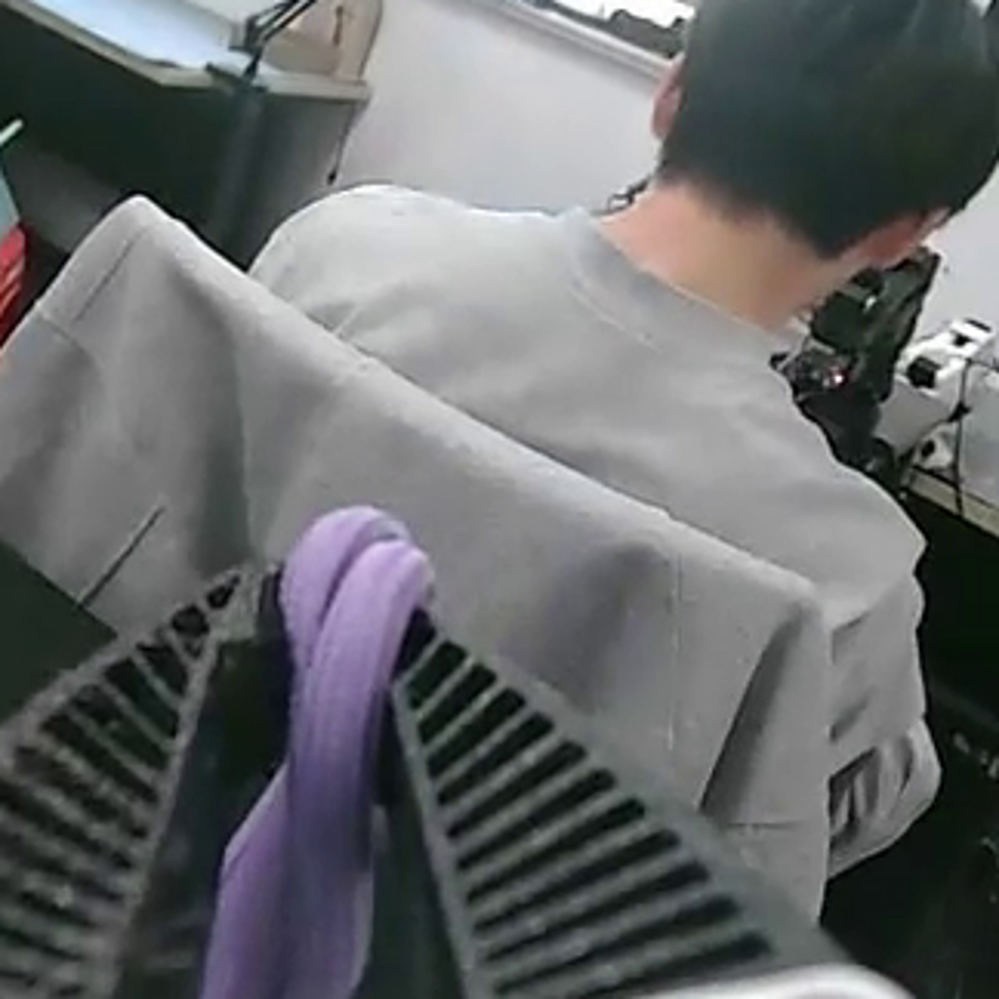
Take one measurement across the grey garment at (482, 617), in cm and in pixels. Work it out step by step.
Actual size ≈ 52.6 cm
Opposite edges: (10, 344), (824, 815)
Size in the image = sqrt((824 - 10)^2 + (815 - 344)^2) = 940 px
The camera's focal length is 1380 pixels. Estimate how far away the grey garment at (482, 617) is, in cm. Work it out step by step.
Distance = focal length * actual size / size in the image = 1380 * 52.6 / 940 = 77.2 cm
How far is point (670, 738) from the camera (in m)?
0.691
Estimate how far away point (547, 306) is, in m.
0.796
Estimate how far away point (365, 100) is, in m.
2.618
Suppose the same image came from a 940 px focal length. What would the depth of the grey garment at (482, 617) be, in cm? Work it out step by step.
Distance = focal length * actual size / size in the image = 940 * 52.6 / 940 = 52.6 cm
